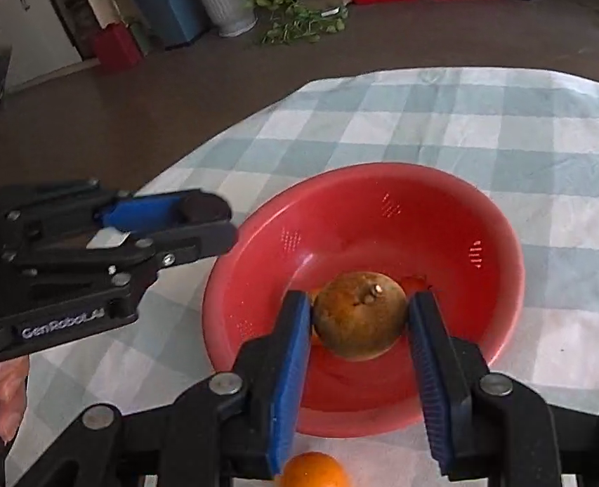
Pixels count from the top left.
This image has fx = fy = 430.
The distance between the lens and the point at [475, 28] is 146 centimetres.
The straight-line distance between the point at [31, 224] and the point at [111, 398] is 19 centimetres.
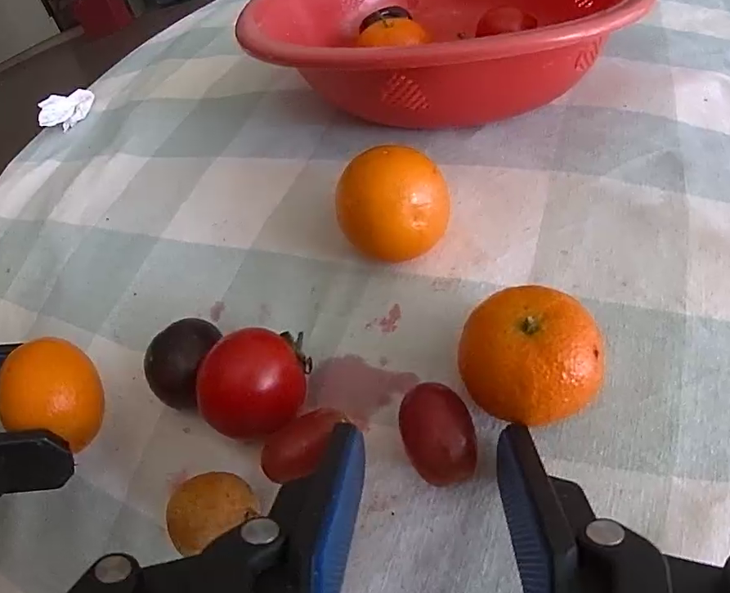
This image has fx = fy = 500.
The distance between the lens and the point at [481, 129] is 20 centimetres.
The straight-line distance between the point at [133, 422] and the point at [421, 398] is 11 centimetres.
